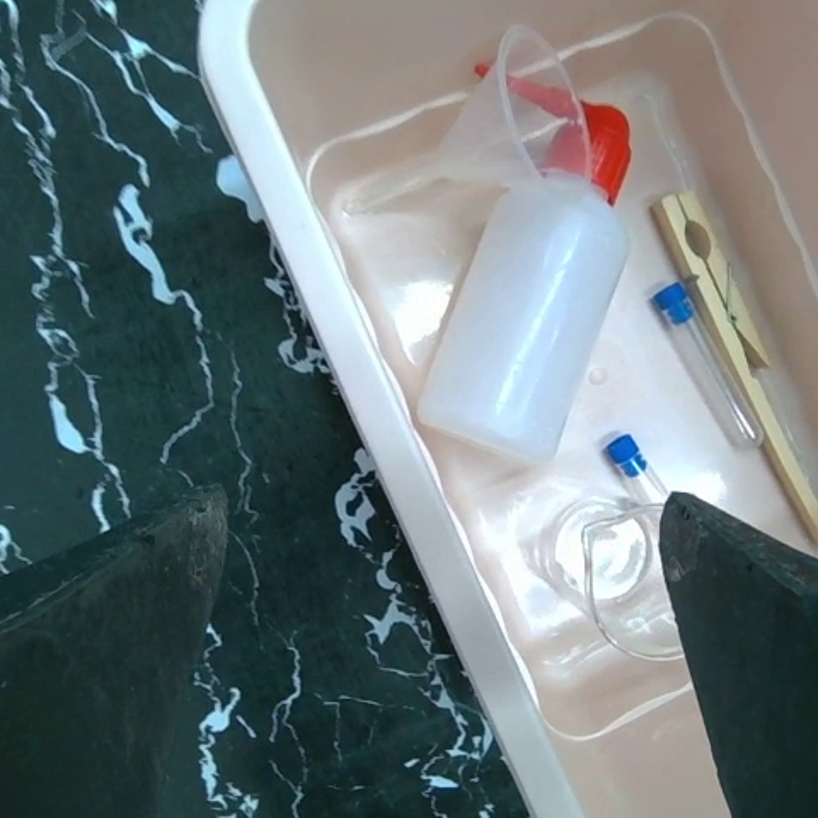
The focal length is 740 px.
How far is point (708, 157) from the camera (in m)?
0.33
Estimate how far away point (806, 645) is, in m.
0.09
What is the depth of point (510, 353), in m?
0.28
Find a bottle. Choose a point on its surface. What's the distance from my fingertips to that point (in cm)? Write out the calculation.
Where the fingertips would meet: pixel (440, 504), depth ≈ 14.9 cm
Bottle: pixel (537, 288), depth ≈ 28.0 cm
Forward = object depth - fingertip depth = 28.0 - 14.9 = 13.1 cm
Right of the fingertips ≈ 3.5 cm
Down from the fingertips ≈ -6.6 cm
Distance = √(forward² + right² + down²) = √(13.1² + 3.5² + (-6.6)²) = 15.1 cm
